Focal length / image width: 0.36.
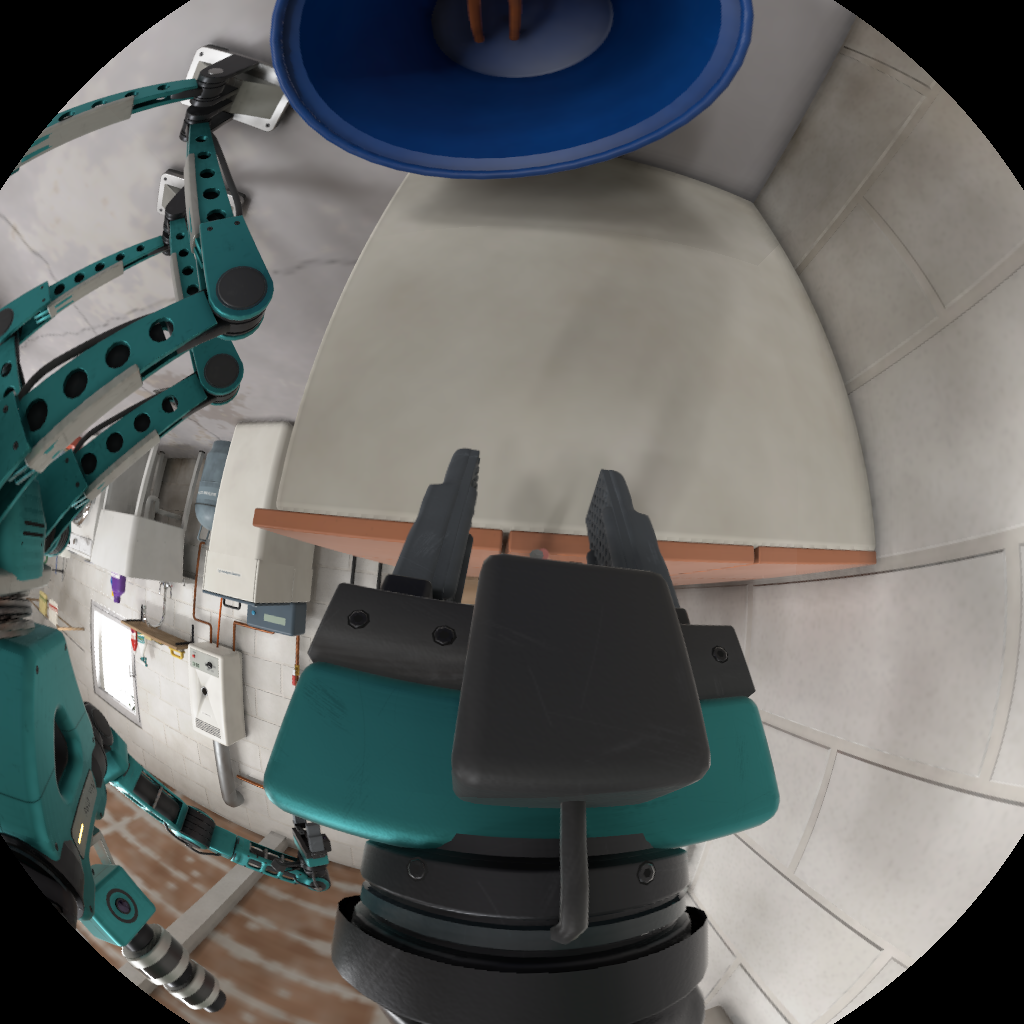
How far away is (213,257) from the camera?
0.212 metres

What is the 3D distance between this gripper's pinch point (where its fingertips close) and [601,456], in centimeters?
9.9

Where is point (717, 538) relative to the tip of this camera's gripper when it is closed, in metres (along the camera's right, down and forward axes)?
(0.136, 0.030, 0.074)

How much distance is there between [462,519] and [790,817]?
54.0 centimetres

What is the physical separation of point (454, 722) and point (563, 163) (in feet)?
1.173

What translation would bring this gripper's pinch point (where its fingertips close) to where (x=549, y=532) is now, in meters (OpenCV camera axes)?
(0.013, 0.024, 0.072)

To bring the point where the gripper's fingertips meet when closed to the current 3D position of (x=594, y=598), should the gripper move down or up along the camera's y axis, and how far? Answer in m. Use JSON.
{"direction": "down", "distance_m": 0.024}

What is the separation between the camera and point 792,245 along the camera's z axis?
311 mm

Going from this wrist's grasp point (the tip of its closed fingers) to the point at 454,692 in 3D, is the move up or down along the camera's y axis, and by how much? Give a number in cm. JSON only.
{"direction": "down", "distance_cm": 4.3}

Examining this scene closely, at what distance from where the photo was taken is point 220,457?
5.114ft

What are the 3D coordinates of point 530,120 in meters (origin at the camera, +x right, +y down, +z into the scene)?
(0.018, -0.390, 0.211)

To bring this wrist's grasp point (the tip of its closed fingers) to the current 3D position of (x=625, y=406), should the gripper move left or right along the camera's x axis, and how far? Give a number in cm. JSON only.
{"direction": "right", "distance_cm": 7.2}

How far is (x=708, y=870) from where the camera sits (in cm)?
32.9

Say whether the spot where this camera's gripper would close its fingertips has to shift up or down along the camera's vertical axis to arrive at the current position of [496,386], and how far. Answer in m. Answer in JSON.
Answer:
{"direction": "up", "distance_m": 0.078}

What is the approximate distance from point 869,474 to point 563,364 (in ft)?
1.143

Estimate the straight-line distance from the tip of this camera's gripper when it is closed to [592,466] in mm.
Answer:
93

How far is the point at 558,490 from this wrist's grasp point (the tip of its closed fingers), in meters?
0.078

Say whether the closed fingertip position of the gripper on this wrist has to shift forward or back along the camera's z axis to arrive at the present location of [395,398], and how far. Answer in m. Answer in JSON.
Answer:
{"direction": "forward", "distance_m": 0.085}

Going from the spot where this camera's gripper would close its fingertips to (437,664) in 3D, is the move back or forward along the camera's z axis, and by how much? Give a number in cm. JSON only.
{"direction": "back", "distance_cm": 9.6}

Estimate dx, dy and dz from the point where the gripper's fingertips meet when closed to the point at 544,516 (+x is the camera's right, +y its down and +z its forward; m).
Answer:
(0.010, 0.014, 0.071)
